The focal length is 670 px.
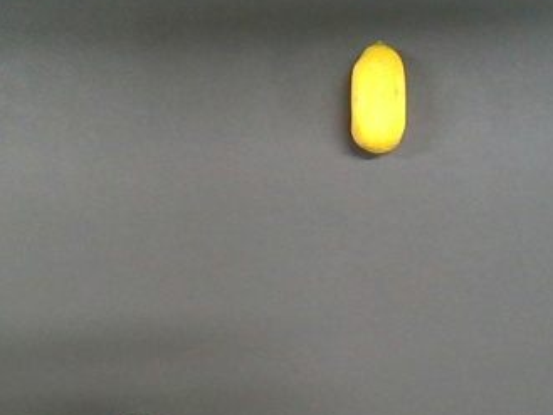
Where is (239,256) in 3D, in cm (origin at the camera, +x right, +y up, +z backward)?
(-3.2, -4.3, -58.6)

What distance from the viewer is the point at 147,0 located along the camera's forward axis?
570 millimetres

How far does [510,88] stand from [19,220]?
0.438m

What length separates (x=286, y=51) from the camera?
1.873ft

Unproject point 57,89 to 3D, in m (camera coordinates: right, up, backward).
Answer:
(-0.187, 0.100, -0.579)

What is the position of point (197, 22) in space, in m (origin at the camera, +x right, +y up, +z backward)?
(-0.066, 0.155, -0.571)

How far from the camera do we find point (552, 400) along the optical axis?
0.591 meters

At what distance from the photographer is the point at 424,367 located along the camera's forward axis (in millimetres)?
591

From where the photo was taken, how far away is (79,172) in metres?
0.584

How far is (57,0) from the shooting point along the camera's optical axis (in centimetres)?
57.2

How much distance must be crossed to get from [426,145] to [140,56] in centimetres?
25.4

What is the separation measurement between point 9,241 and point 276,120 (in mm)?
259

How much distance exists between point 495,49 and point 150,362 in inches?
15.88

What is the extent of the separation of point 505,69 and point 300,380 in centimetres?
32.2

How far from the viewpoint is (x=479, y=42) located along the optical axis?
56.5 cm

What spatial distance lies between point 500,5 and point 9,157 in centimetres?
43.5

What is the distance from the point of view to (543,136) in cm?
56.9

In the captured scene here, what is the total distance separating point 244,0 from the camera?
1.863 feet
